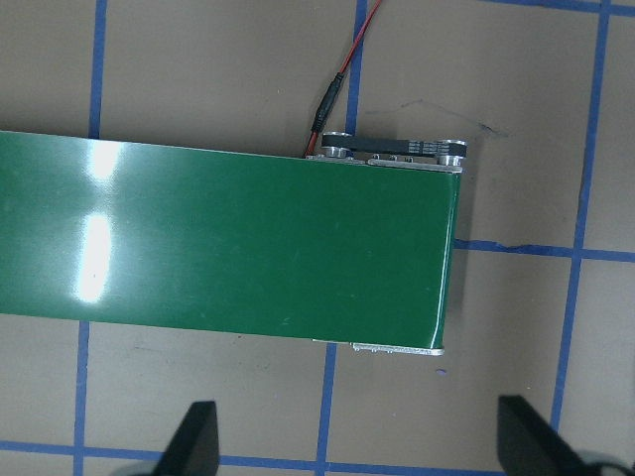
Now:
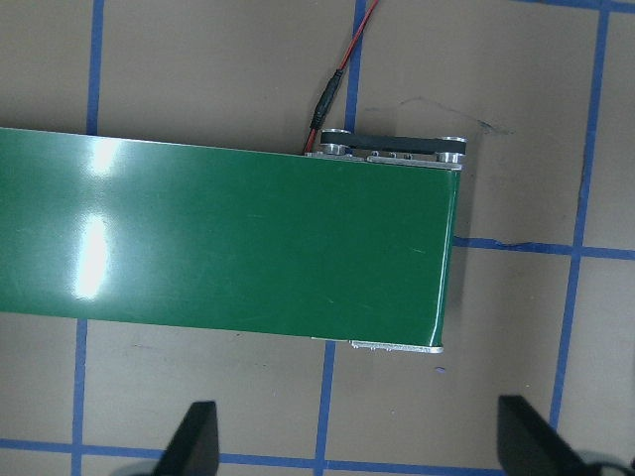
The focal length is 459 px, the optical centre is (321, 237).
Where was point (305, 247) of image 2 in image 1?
[306, 249]
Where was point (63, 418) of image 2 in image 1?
[65, 420]
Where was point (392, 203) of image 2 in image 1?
[393, 206]
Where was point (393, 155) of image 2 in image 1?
[394, 158]
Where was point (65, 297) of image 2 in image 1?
[68, 299]
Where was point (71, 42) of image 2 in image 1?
[74, 45]
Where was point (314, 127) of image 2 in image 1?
[315, 130]
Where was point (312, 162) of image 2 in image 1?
[312, 165]
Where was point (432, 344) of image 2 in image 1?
[432, 346]
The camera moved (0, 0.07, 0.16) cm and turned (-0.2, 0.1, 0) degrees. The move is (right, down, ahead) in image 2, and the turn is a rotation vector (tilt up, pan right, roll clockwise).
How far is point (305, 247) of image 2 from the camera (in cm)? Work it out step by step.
Same point in image 1: (306, 249)
Lens distortion: small
Without the rotation = (306, 249) rotated by (0.2, -0.1, 0) degrees = (305, 247)
Parallax in x = 305 - 305 = 0 px, too small to triangulate
Estimated depth ≈ 38.7 cm
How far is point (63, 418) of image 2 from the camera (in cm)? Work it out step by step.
Same point in image 1: (65, 420)
Lens distortion: small
Without the rotation = (65, 420) rotated by (0.2, -0.1, 0) degrees = (64, 418)
Parallax in x = 64 - 63 = 1 px, too small to triangulate
Estimated depth ≈ 45.6 cm
